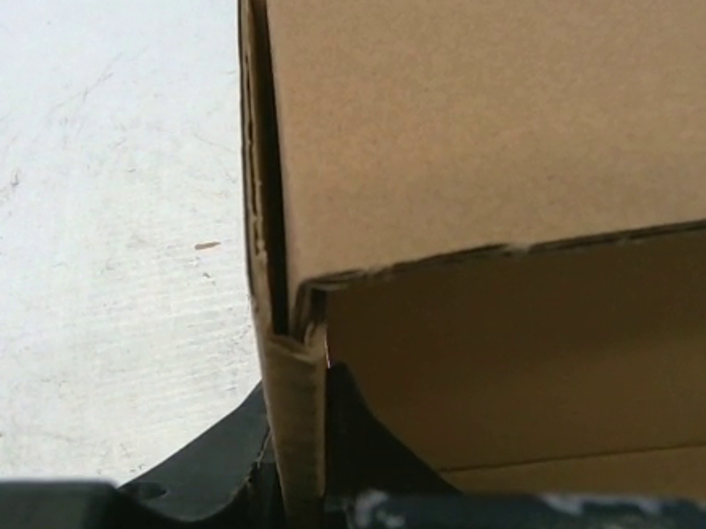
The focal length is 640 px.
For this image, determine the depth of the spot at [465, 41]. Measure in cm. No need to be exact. 8cm
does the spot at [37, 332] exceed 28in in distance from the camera no
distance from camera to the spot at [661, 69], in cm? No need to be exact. 8cm
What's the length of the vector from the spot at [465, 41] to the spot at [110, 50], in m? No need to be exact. 0.37m
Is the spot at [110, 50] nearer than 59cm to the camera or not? yes
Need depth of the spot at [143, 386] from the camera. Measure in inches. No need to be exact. 11in
